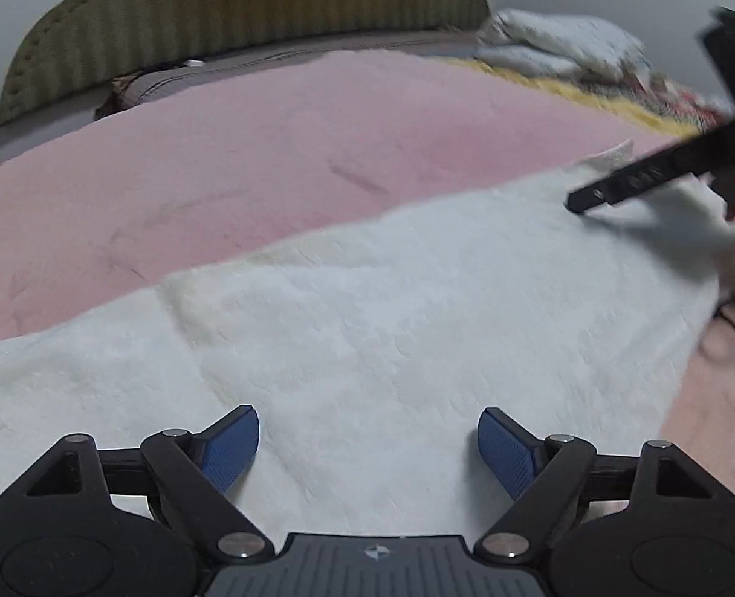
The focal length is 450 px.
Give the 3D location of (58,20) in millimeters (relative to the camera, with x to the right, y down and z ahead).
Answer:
(-905, -816, 880)

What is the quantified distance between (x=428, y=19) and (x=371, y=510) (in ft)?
6.678

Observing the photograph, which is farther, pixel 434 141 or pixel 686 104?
pixel 686 104

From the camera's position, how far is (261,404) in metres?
0.160

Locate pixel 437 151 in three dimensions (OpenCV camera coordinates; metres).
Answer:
(0.061, -0.128, 0.372)

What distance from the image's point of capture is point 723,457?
0.132 meters

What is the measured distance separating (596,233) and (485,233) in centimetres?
7.6

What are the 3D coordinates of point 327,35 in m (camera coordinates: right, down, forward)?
(-0.155, -1.006, 1.500)

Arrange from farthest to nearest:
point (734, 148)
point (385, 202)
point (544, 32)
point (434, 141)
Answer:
point (544, 32)
point (434, 141)
point (385, 202)
point (734, 148)

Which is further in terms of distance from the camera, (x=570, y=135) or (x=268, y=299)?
(x=570, y=135)

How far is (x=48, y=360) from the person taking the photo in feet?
0.540

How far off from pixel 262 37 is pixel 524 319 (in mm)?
1515

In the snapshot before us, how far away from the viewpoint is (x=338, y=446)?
0.487ft

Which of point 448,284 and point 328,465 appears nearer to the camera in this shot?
point 328,465

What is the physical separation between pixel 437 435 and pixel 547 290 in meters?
0.104

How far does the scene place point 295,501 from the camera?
0.432 ft

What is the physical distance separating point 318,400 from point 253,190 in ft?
0.686

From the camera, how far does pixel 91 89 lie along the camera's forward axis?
3.524 feet

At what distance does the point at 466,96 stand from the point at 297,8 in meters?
1.179

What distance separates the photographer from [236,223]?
0.284m

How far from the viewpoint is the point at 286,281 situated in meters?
0.207

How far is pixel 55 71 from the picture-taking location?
954 mm

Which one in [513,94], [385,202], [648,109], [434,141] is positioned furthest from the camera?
[648,109]
